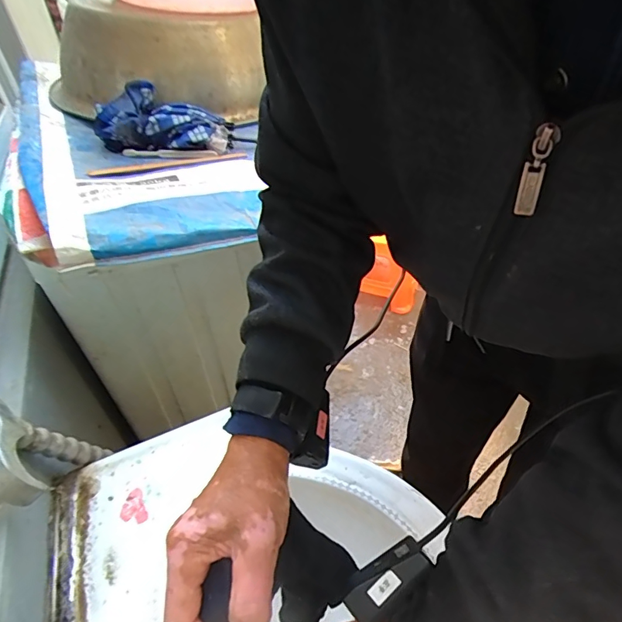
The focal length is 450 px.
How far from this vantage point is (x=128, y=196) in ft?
2.165

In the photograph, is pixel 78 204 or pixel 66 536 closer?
pixel 66 536

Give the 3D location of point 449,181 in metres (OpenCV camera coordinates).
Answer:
(0.081, -0.076, 0.260)

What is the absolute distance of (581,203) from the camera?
20.8 cm

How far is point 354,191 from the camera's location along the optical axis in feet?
1.133

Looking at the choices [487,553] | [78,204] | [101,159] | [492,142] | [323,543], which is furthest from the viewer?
[101,159]

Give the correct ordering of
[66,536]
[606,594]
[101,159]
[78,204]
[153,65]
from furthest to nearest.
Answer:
[153,65], [101,159], [78,204], [66,536], [606,594]

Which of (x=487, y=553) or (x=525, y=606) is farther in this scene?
(x=487, y=553)

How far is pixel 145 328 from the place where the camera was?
33.38 inches

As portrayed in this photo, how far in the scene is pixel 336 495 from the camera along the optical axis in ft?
1.847

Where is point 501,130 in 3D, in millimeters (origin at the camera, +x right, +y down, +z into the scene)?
(92, -87, 216)

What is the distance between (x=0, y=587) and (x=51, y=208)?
44.1cm

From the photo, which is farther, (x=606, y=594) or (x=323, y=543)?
(x=323, y=543)

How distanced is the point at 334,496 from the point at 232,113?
79.9 cm

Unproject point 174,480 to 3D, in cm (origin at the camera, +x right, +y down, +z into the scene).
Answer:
(-18.2, 22.6, 59.5)

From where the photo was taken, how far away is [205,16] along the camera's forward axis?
892 millimetres

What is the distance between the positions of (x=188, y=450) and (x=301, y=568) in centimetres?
29.9

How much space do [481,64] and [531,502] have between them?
0.279 meters

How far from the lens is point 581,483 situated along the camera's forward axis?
29.0cm

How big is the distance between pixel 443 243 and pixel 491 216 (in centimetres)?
5.2

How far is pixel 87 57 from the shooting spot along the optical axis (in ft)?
2.898

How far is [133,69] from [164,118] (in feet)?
0.675

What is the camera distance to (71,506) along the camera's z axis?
22.81 inches
